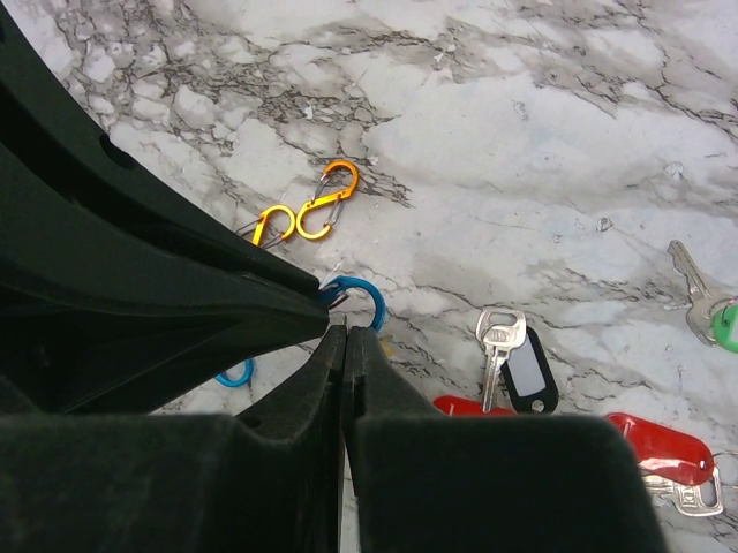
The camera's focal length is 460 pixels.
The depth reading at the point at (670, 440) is 8.1 in.
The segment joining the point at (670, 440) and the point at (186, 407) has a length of 9.9 in.
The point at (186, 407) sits 10.3 in from the camera.
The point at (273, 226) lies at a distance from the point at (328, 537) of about 8.6 in.
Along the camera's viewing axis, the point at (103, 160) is 3.7 in out.
